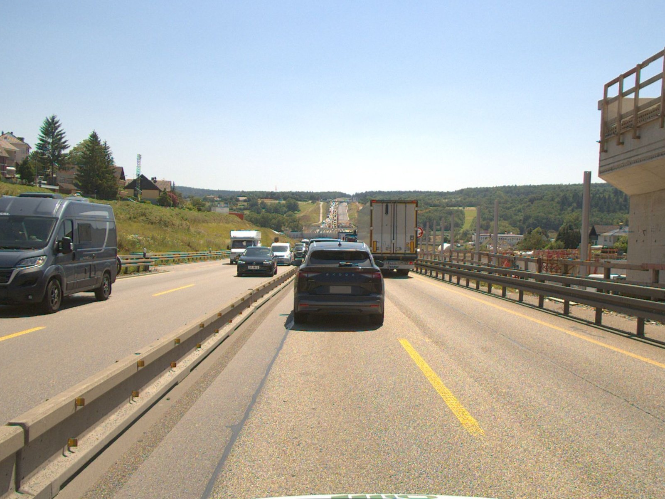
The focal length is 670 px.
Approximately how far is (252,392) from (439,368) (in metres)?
2.73

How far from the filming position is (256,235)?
58.4m

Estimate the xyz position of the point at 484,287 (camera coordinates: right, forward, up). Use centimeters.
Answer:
(618, 2709, -145)

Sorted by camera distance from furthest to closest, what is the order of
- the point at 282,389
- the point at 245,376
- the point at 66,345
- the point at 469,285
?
the point at 469,285, the point at 66,345, the point at 245,376, the point at 282,389

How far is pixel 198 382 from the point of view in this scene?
7609 mm

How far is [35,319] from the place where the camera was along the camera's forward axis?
542 inches

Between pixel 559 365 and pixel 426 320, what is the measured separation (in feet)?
18.1

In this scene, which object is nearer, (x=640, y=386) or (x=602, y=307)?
(x=640, y=386)

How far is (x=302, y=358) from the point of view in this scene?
9.28 m

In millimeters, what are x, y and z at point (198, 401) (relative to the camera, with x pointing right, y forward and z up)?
(-1326, 6715, -1438)

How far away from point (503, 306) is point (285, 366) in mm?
10835

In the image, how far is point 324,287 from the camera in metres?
12.5

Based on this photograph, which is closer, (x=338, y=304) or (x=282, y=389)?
(x=282, y=389)

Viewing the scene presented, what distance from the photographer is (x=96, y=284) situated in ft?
56.9

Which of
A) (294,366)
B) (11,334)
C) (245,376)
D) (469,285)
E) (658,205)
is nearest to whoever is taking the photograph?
(245,376)

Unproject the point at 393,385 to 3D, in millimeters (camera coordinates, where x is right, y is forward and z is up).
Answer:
(691, 7563, -1457)

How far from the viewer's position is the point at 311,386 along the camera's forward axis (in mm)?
7403

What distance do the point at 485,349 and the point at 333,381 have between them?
3580 mm

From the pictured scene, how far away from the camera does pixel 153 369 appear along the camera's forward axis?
21.8 feet

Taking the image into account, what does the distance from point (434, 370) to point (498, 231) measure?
34.7 m

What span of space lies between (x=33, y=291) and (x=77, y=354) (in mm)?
5897

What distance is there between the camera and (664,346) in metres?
11.0

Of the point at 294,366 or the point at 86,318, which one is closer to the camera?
the point at 294,366
